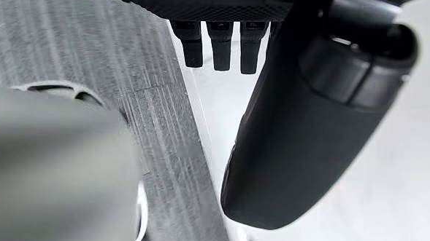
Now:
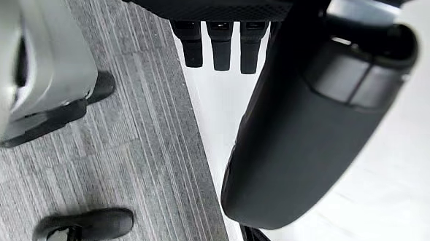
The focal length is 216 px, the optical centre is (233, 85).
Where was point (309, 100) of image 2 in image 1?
on the gripper
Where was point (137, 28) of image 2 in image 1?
[149, 66]
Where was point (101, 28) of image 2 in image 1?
[115, 68]
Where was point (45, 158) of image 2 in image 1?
hidden
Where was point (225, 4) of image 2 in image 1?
on the gripper
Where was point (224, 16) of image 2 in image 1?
on the gripper
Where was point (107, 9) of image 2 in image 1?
[121, 50]
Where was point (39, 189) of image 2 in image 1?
hidden
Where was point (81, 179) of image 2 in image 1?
hidden
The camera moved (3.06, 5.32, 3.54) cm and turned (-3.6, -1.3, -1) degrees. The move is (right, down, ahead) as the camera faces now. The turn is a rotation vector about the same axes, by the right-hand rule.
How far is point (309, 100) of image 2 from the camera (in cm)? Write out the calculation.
Match in image 1: it moves with the camera, so can't triangulate
Depth ≈ 4.4 cm
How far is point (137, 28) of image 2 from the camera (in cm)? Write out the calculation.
Match in image 1: (149, 66)
Lens distortion: small
Without the rotation = (149, 66) rotated by (3.6, 1.3, 1) degrees = (154, 51)
Disparity in y = 51 − 28 = 23 px
Pixels from centre = 51 − 85 = -34 px
Depth = (focal length × move down − pixels from centre × move ahead) / disparity = (216 × 5.32 − (-34) × 3.54) / 23 = (1149.12 − (-120.36)) / 23 = 1269.48 / 23 = 55.2 cm
